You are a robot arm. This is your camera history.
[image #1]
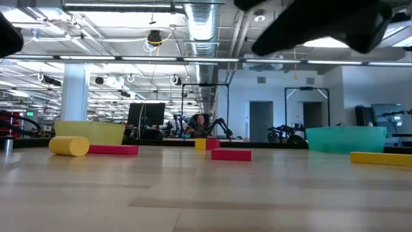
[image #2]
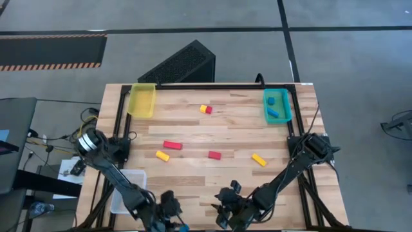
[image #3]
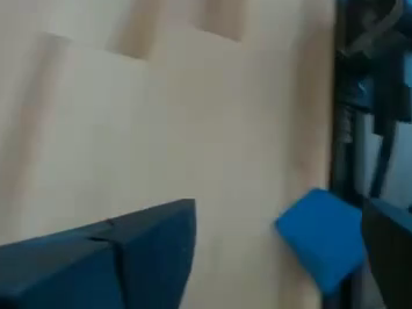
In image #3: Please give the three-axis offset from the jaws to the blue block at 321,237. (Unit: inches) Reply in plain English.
Travel 1.0 in to the right, 1.5 in down and 2.0 in forward.
